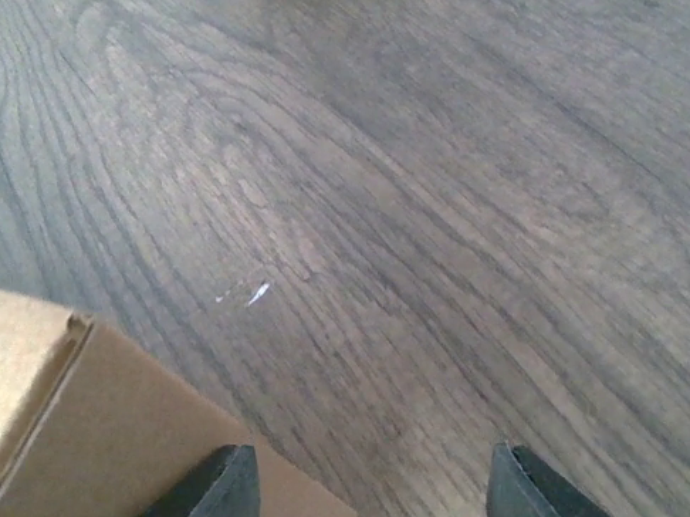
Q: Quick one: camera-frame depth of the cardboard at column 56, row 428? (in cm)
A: Around 6.2 centimeters.
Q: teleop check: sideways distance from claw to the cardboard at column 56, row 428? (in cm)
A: 3.6 centimeters left.
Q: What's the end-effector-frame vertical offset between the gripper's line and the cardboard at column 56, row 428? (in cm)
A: 3.0 centimeters up.
